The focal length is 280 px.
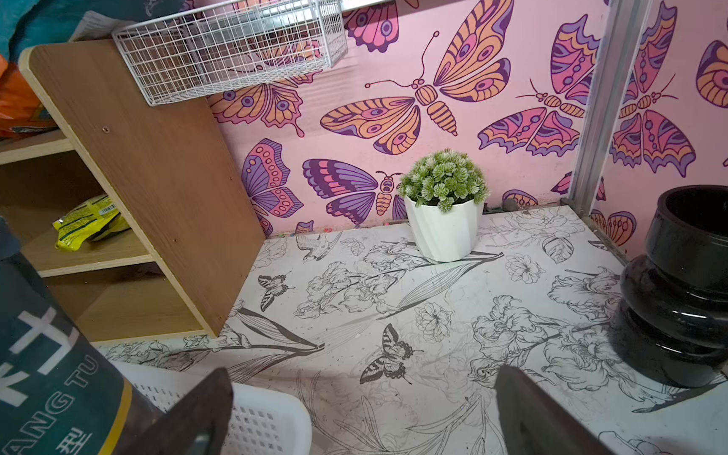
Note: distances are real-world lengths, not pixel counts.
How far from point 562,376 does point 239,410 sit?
14.17 inches

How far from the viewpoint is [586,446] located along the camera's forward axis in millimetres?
63

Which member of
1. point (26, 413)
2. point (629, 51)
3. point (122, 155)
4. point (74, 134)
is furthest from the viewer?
point (629, 51)

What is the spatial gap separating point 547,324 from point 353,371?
0.271 metres

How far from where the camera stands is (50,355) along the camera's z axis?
0.164m

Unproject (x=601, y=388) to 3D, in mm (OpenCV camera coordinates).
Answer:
(266, 167, 319)

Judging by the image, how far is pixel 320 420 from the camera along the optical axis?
35.0 cm

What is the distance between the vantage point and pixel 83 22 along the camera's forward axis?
0.992ft

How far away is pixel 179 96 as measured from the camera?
405mm

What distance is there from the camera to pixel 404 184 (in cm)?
47.0

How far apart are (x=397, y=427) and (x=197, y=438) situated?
308 mm

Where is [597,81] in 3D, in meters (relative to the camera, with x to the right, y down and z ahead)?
(0.406, -0.237, 0.490)

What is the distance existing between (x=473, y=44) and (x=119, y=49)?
20.46 inches

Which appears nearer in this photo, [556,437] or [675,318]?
[556,437]

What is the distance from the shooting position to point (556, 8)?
45.2cm

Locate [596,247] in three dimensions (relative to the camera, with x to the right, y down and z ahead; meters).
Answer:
(0.391, 0.031, 0.478)

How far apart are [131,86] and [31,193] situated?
327 millimetres

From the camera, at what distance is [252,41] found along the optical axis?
1.643ft

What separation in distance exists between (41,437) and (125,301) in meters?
0.511

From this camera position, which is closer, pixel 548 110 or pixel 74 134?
pixel 74 134

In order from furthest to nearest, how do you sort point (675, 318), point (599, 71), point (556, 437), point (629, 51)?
point (599, 71), point (629, 51), point (675, 318), point (556, 437)

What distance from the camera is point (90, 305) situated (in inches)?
22.58

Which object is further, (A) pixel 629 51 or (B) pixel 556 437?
(A) pixel 629 51
